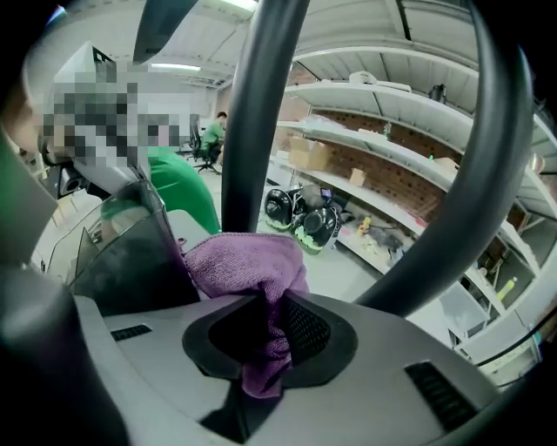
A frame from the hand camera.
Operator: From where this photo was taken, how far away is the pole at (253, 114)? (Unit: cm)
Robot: 9.3 centimeters.
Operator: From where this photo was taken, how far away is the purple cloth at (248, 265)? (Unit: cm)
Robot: 9.9 centimeters.
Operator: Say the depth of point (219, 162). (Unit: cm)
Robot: 237.7 centimeters.
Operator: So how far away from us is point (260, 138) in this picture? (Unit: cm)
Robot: 10.7 centimeters.
